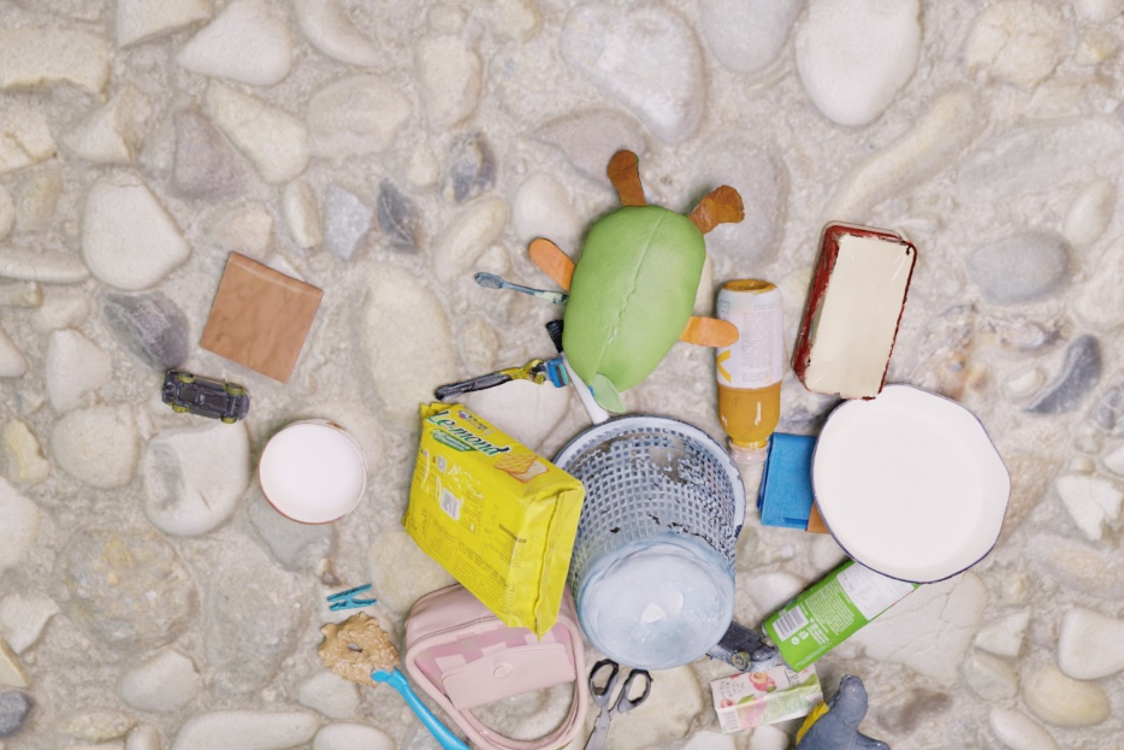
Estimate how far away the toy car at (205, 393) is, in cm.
115.7
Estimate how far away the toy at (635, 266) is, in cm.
109.1
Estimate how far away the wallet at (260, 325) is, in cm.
114.2
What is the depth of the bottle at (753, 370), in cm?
113.7
